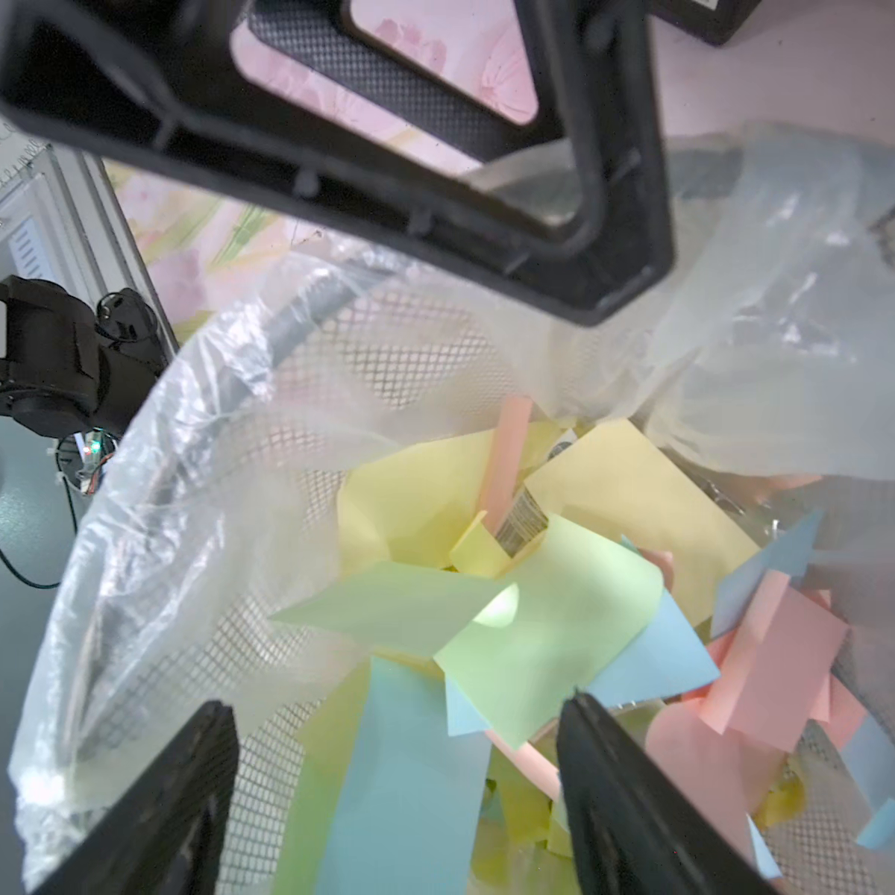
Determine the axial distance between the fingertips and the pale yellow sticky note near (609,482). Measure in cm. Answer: 11.3 cm along the approach axis.
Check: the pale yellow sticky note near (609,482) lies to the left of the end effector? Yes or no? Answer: No
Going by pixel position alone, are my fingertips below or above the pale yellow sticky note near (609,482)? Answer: In the photo, the fingertips are below the pale yellow sticky note near (609,482).
